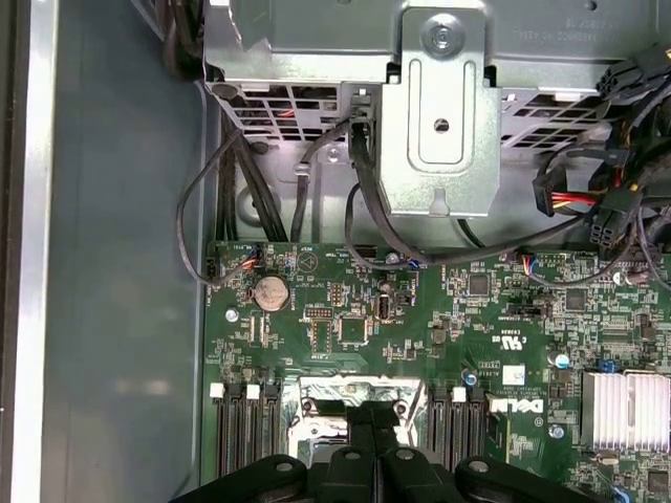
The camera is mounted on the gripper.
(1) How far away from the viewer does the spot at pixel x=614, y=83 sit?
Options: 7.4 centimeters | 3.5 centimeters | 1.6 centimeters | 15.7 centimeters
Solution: 15.7 centimeters
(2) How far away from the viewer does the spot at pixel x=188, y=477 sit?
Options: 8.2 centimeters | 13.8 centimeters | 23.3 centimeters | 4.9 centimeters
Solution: 23.3 centimeters
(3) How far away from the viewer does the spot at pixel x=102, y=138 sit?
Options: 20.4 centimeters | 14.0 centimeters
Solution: 14.0 centimeters
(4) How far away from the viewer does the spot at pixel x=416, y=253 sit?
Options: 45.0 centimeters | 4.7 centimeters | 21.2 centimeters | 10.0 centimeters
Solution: 21.2 centimeters
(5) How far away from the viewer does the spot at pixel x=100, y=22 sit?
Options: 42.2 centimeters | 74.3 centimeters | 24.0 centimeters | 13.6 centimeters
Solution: 13.6 centimeters
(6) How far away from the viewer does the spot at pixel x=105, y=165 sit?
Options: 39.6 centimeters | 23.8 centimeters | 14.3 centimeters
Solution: 14.3 centimeters
